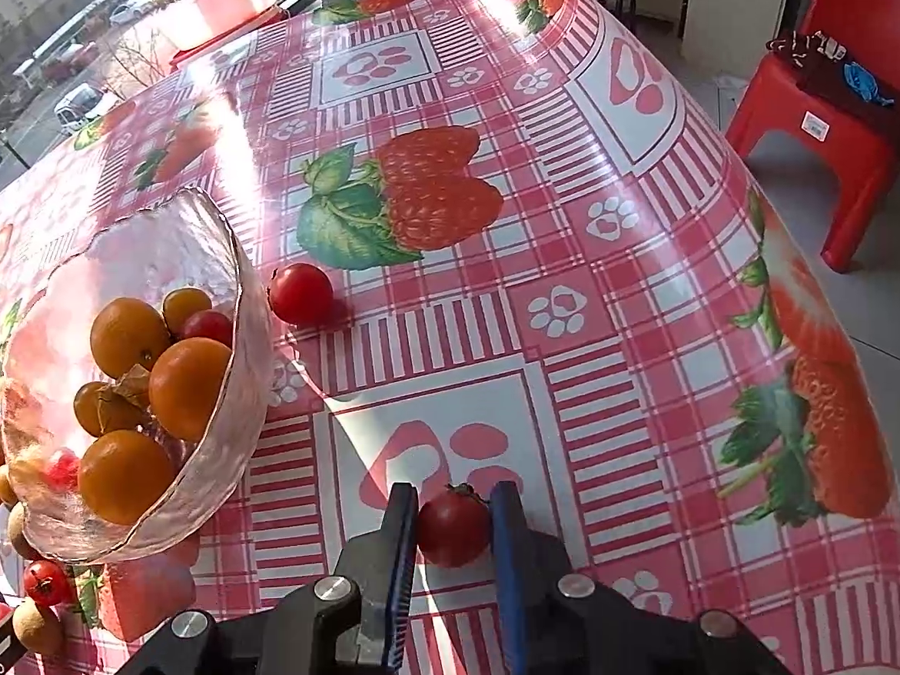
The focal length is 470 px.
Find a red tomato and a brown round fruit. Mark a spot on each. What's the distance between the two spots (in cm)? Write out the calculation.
Red tomato: pixel (455, 521), depth ~ 11.1 cm
Brown round fruit: pixel (126, 470), depth ~ 12.3 cm
Difference across the image ~ 10.4 cm
Depth difference = 12.3 - 11.1 = 1.2 cm
Distance = sqrt(difference across the image**2 + depth difference**2) = sqrt(10.4**2 + 1.2**2) = 10.5 cm
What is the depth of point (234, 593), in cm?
13.2
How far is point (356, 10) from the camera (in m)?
0.276
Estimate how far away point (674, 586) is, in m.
0.110
